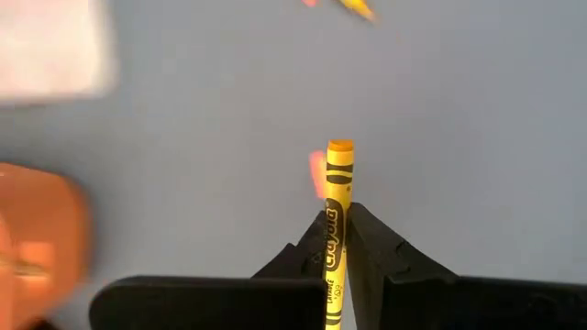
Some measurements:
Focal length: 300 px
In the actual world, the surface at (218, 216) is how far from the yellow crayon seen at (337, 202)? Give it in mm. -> 106 mm
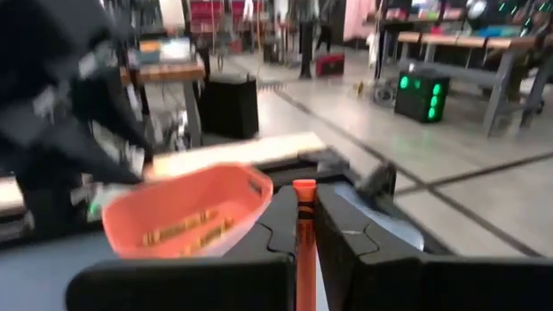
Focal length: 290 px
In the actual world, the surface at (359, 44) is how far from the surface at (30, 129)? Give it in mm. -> 5522 mm
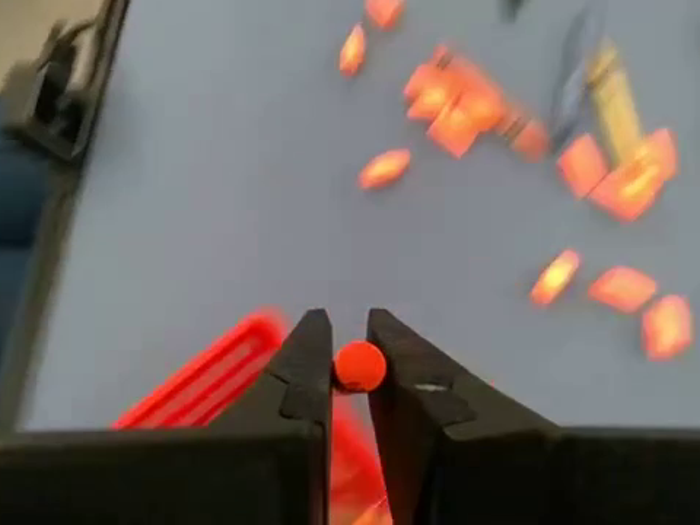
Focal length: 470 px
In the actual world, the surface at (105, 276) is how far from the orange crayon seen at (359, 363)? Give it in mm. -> 254 mm
